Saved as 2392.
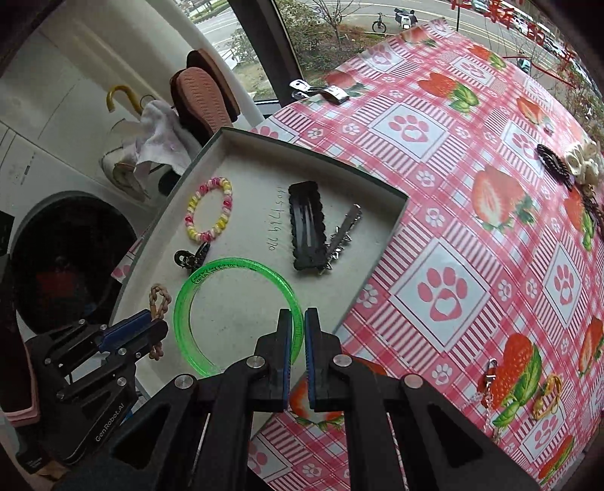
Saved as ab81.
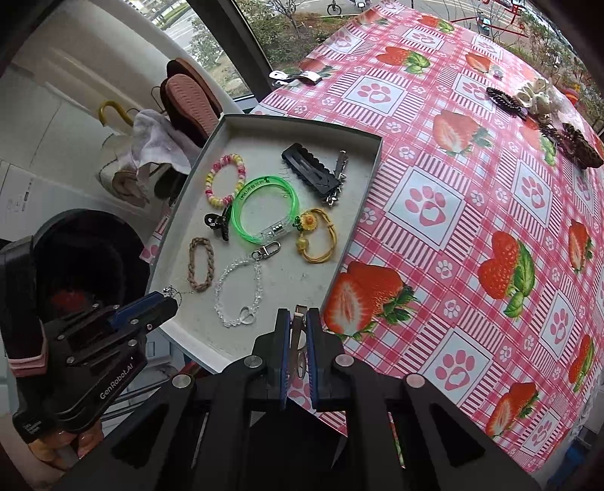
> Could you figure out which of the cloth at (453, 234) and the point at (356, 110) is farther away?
the point at (356, 110)
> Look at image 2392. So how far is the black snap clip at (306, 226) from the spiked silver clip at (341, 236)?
31 mm
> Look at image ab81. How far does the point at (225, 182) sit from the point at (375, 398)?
293 mm
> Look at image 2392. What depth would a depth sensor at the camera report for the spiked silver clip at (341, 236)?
188 mm
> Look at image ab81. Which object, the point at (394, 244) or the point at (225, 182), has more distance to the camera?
the point at (225, 182)
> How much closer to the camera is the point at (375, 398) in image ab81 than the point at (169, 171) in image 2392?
628 mm
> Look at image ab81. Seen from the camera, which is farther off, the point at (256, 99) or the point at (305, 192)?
the point at (256, 99)
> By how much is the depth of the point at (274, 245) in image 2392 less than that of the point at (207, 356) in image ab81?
34 mm
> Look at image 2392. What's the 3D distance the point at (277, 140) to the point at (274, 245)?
103 mm
